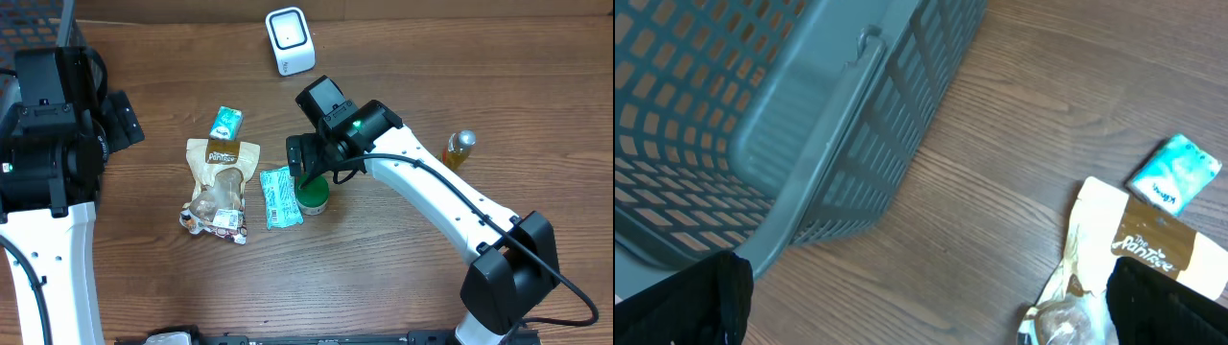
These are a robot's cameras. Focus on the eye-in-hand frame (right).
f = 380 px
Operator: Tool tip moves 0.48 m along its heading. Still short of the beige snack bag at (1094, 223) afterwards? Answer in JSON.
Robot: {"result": false}
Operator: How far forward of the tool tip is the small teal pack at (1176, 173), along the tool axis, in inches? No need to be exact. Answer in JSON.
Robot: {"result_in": 10}
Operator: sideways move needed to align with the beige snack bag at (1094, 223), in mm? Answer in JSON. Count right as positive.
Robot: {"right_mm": 166}
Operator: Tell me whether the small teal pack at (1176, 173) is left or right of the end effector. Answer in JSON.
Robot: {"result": "right"}
